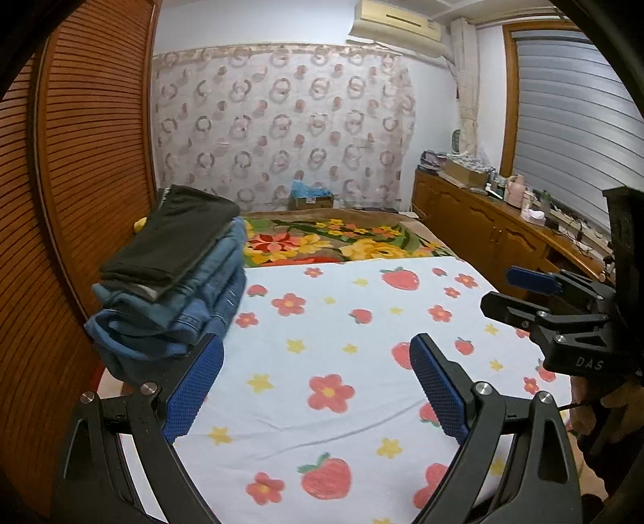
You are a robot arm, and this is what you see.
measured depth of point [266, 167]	183.3 cm.
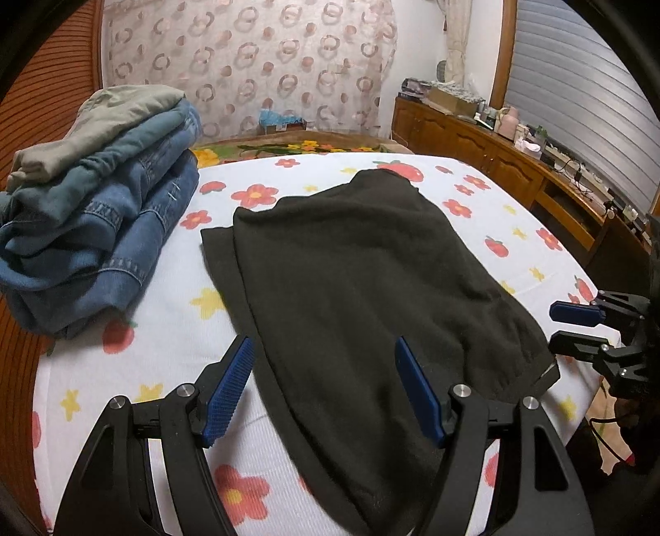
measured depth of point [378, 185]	25.0 cm.
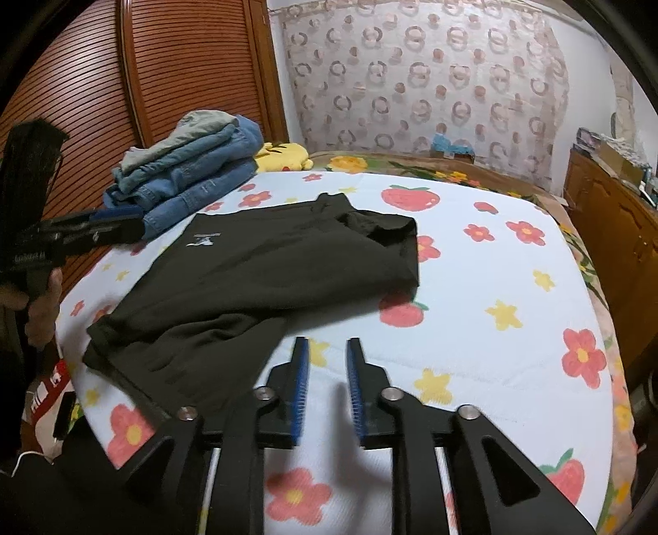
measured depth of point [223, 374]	14.1 cm.
